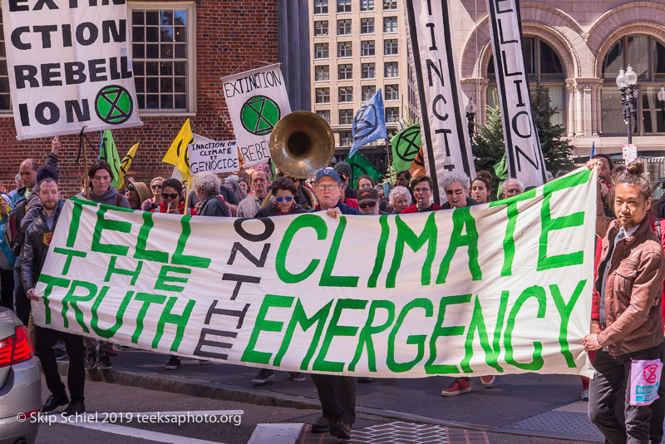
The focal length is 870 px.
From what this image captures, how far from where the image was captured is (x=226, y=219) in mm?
6625

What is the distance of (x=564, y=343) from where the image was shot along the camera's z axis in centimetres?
519

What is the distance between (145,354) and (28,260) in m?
2.88

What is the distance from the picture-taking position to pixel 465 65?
41.7 metres

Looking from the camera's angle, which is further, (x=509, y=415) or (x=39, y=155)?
(x=39, y=155)

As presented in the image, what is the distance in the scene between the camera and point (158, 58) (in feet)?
58.4

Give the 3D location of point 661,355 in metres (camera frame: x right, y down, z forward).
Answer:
(1.88, 0.76, 4.95)

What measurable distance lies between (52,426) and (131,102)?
3.64 metres

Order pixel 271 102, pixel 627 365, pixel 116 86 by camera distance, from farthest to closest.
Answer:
pixel 271 102 → pixel 116 86 → pixel 627 365

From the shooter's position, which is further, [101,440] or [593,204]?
[101,440]

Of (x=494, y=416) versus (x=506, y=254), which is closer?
(x=506, y=254)

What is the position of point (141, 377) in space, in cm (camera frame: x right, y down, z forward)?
(-187, 153, 849)

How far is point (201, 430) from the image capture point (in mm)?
6719

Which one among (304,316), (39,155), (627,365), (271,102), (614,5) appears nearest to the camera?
(627,365)

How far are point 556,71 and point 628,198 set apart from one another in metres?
40.5

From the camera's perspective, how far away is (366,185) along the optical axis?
40.5ft

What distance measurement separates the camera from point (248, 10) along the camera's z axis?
17.9 m

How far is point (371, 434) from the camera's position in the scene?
6.54m

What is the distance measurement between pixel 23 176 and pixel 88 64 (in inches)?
88.1

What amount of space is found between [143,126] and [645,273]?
46.2ft

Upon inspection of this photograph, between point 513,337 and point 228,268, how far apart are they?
7.30 ft

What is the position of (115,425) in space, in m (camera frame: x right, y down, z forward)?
(-1.72, 1.61, 6.86)

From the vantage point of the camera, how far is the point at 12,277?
33.3 feet
